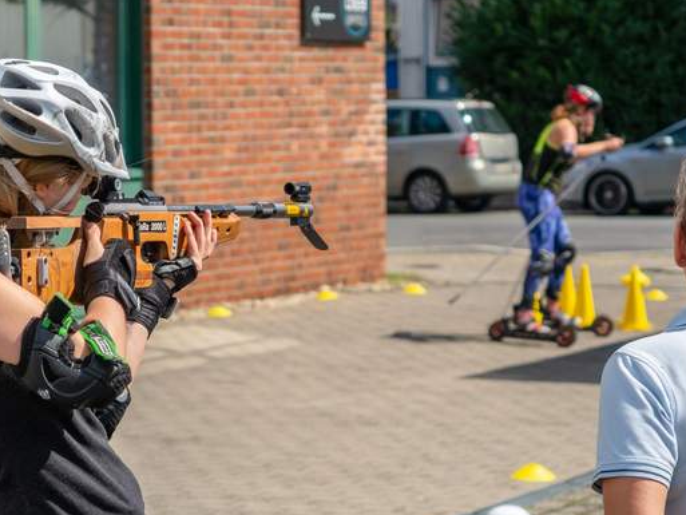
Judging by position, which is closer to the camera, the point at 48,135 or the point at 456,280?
the point at 48,135

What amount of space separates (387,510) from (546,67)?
23598 millimetres

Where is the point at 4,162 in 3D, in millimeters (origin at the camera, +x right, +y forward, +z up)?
(-638, 3428, 179)

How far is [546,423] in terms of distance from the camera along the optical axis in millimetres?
9964

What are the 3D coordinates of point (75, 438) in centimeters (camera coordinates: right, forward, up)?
(-49, 336, -33)

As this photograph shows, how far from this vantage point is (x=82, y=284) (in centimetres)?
355

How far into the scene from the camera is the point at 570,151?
1265 cm

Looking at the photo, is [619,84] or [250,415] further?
[619,84]

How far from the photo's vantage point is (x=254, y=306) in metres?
14.6

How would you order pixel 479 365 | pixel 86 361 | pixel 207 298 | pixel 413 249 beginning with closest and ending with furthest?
1. pixel 86 361
2. pixel 479 365
3. pixel 207 298
4. pixel 413 249

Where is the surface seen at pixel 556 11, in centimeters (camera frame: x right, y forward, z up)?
(356, 3042, 409)

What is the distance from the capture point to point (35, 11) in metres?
13.2

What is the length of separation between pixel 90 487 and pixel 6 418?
0.67 feet

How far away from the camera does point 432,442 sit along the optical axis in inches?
373

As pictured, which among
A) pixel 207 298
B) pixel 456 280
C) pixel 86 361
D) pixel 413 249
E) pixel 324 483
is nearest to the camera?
pixel 86 361

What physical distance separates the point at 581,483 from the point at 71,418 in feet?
17.7

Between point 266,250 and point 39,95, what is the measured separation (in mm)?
11404

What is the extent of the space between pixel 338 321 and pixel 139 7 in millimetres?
2842

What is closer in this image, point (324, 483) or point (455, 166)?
point (324, 483)

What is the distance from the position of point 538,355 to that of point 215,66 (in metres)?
3.69

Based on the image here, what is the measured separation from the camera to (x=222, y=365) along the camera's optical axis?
11.8 m

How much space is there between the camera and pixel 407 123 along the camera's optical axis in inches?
1062

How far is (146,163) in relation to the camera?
13.8 metres
